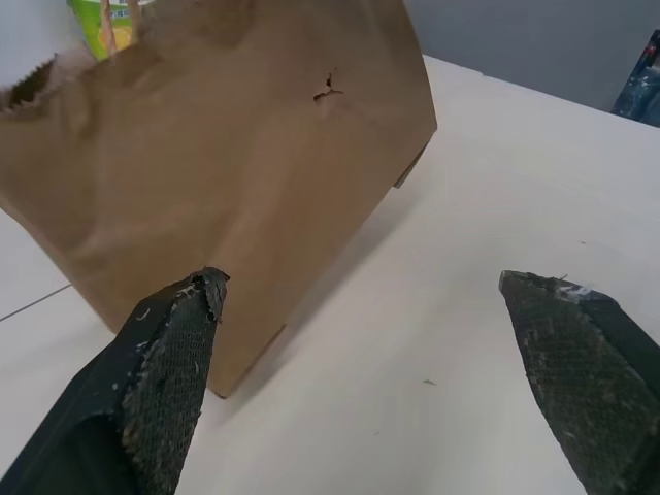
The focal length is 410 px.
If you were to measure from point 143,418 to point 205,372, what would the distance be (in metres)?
0.030

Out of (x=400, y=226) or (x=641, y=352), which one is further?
(x=400, y=226)

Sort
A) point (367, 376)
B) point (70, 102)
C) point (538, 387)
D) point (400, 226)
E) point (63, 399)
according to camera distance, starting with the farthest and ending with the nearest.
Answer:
point (400, 226), point (367, 376), point (70, 102), point (538, 387), point (63, 399)

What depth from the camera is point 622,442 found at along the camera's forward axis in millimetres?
62

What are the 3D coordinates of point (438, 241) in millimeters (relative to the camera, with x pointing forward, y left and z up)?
(339, -92, 6)

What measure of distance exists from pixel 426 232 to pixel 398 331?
11.0 cm

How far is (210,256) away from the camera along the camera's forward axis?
0.173 meters

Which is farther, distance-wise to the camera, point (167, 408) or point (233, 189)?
point (233, 189)

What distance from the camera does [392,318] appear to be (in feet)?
0.917

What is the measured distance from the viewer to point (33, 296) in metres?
0.282

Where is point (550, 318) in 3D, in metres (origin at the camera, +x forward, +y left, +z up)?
(0.082, -0.045, -0.014)

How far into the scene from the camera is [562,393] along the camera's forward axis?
3.04 inches

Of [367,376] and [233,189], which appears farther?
[367,376]

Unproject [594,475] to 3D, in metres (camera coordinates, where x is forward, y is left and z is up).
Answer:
(0.069, -0.046, -0.039)

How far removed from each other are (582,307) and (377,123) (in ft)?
0.601

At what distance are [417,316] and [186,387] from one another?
0.222m

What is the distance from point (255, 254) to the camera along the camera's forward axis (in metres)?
0.187

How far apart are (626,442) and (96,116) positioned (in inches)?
6.89

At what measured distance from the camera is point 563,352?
0.077m

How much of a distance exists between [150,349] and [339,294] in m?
0.233

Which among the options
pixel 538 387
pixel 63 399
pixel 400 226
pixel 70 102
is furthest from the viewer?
pixel 400 226

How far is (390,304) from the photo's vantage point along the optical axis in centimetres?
28.8

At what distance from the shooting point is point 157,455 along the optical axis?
65 millimetres
